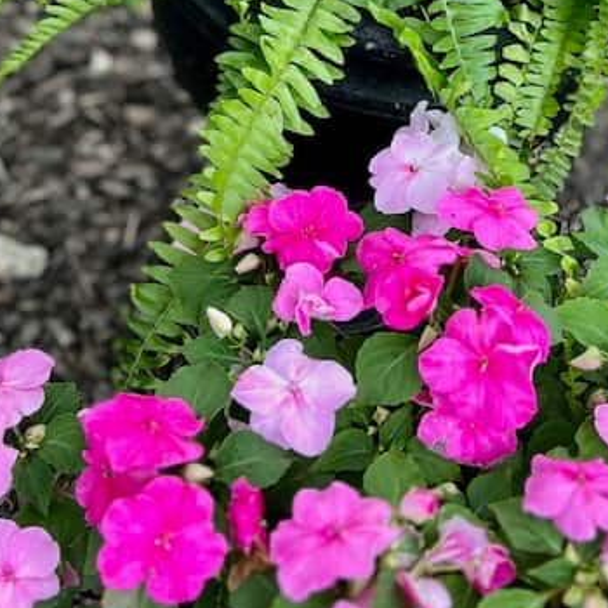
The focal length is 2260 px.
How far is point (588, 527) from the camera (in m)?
1.158
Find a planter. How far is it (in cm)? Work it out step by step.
Position in the image: (344, 99)
Opposite edges: (153, 6), (393, 131)
Apparent size = sqrt((393 - 153)^2 + (131 - 6)^2) = 271 px
Physical size ≈ 18.0 cm
Distance from the camera = focal length * physical size / apparent size = 2260 * 18.0 / 271 = 150.1 cm
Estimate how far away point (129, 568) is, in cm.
116.3
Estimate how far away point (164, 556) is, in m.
1.165
